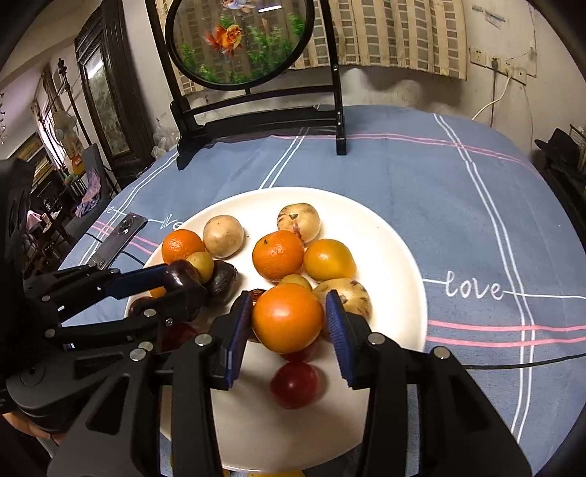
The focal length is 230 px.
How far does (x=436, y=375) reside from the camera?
5.3 centimetres

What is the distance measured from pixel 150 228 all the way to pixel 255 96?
0.304 metres

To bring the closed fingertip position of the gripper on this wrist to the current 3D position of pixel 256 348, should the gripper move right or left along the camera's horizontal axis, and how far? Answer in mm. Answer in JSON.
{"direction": "left", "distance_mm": 27}

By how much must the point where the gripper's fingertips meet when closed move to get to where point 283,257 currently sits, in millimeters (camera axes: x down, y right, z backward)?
(-23, -6, -43)

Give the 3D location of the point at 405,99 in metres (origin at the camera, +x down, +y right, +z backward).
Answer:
(-0.614, 0.507, -0.757)

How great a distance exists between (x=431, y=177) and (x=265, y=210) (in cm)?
22.4

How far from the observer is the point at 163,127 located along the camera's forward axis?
4.001ft

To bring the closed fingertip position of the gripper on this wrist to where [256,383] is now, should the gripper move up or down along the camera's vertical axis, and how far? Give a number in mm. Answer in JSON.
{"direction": "down", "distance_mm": 68}

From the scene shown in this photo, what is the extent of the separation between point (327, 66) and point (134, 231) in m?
0.902

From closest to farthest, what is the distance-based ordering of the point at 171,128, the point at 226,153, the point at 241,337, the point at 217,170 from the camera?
the point at 241,337, the point at 217,170, the point at 226,153, the point at 171,128

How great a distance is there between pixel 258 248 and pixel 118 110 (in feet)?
5.179

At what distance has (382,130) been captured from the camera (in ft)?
1.212

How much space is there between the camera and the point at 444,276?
0.540 feet

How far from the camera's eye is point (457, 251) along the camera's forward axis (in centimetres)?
17.6

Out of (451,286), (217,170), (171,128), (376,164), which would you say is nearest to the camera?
(451,286)

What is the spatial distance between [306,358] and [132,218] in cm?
36.0

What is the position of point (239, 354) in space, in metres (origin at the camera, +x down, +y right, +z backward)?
(0.046, -0.020, -0.080)

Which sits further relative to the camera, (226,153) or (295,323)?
(226,153)

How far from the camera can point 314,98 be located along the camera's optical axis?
0.898 meters

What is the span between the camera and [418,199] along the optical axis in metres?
0.234

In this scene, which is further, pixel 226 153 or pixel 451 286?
pixel 226 153

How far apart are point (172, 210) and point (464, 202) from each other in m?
0.407

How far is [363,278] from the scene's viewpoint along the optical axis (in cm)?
17.7

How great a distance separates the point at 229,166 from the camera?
1.197 feet

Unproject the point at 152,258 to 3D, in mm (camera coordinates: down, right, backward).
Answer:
(20, -146, -207)

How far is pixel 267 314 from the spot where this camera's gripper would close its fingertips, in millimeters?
37

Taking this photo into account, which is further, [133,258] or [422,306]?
[133,258]
